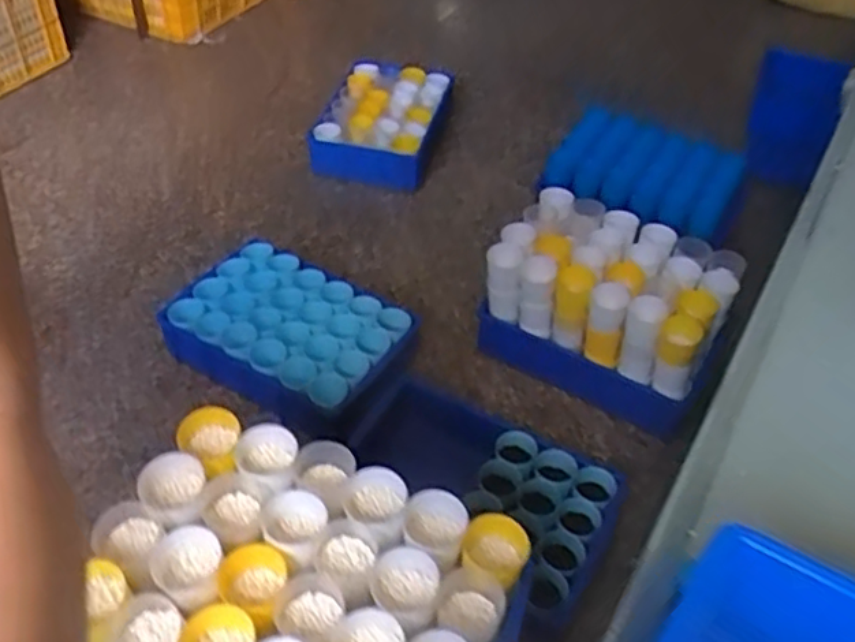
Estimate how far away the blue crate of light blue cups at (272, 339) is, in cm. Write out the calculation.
Edges: (195, 279), (381, 390)
True size ~ 38.9 cm
Size in the image = sqrt((381 - 195)**2 + (390 - 279)**2) = 217 px
Focal length ~ 780 px
Depth = focal length * true size / size in the image = 780 * 38.9 / 217 = 139.8 cm
